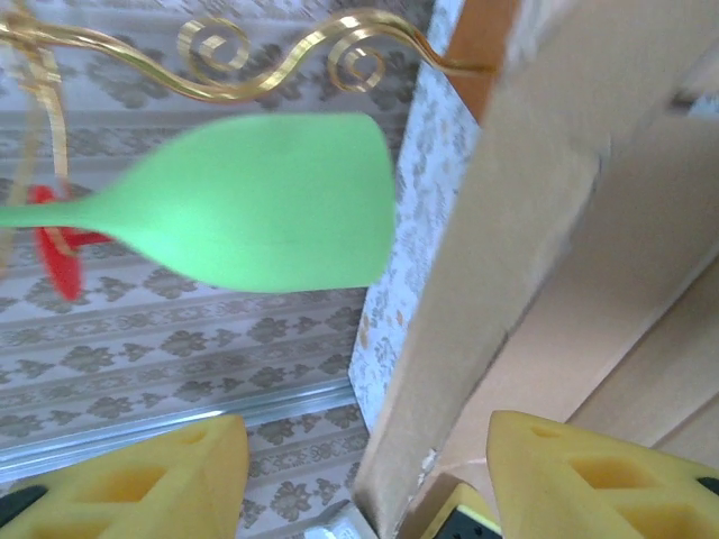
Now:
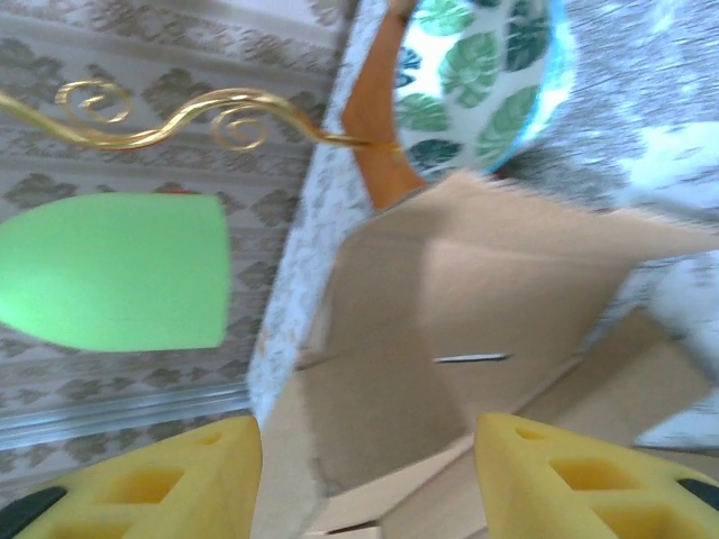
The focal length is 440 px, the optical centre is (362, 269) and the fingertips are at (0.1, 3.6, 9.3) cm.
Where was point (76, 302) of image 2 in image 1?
[229, 227]
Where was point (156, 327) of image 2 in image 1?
[319, 249]
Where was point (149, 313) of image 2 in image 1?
[308, 235]
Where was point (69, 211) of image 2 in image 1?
[213, 134]
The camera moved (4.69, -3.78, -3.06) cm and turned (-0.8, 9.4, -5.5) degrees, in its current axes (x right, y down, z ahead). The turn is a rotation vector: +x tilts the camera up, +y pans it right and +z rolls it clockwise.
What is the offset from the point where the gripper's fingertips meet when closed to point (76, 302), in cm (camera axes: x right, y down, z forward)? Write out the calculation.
Same point in image 1: (229, 227)
Lens distortion: small
With the camera's turn undone = (229, 227) rotated by (0.8, -9.4, 5.5) degrees = (151, 201)
Shift in y = 201 - 302 = -101 px
Pixels from centre = 201 - 269 = -68 px
Depth = (focal length · move down - pixels from centre · move ahead) / shift = (440 · (-3.78) - (-68) · (-3.06)) / (-101) = (-1663.2 - 208.08) / (-101) = -1871.28 / (-101) = 18.5 cm
Right of the camera ≈ -12.2 cm
Down from the camera ≈ 1.4 cm
Offset = (right, down, depth) - fingertips = (-12.2, 1.4, 18.5) - (0.1, 3.6, 9.3) = (-12.3, -2.2, 9.2) cm
Between the fingers? no
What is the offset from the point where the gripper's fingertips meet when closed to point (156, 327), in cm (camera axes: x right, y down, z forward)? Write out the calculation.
Same point in image 1: (319, 249)
Lens distortion: small
With the camera's turn undone = (319, 249) rotated by (0.8, -9.4, 5.5) degrees = (247, 234)
Shift in y = 234 - 327 = -93 px
Pixels from centre = 234 - 269 = -35 px
Depth = (focal length · move down - pixels from centre · move ahead) / shift = (440 · (-3.78) - (-35) · (-3.06)) / (-93) = (-1663.2 - 107.1) / (-93) = -1770.3 / (-93) = 19.0 cm
Right of the camera = (x - centre x) · depth / focal length = (156 - 362) · 19.0 / 440 = -8.9 cm
Down from the camera = (y - centre y) · depth / focal length = (327 - 269) · 19.0 / 440 = 2.5 cm
Offset = (right, down, depth) - fingertips = (-8.9, 2.5, 19.0) - (0.1, 3.6, 9.3) = (-9.0, -1.1, 9.7) cm
Between the fingers? no
